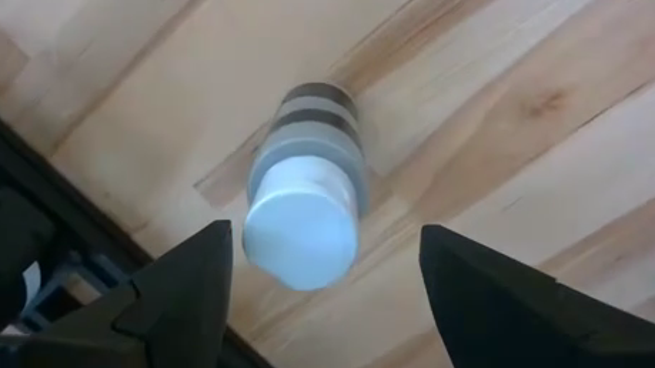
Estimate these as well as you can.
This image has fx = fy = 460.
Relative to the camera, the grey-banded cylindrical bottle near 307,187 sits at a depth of 10.2 cm.
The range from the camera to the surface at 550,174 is 20.4 cm.
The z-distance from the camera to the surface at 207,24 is 17.9 cm.
